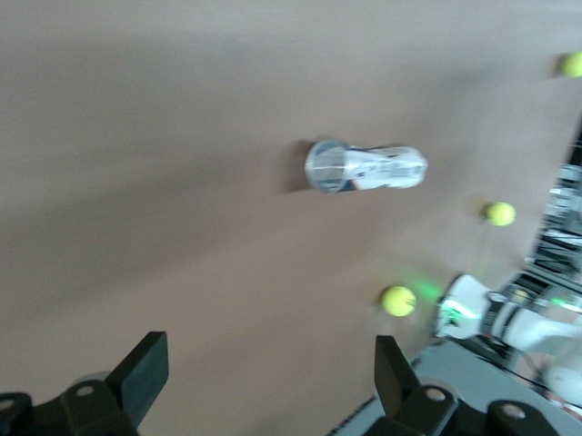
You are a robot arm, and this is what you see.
How should the jaws travel relative to themselves to get to the tennis can seen at (364, 166)? Answer: Right: 4.2 in, up: 4.3 in and forward: 12.9 in
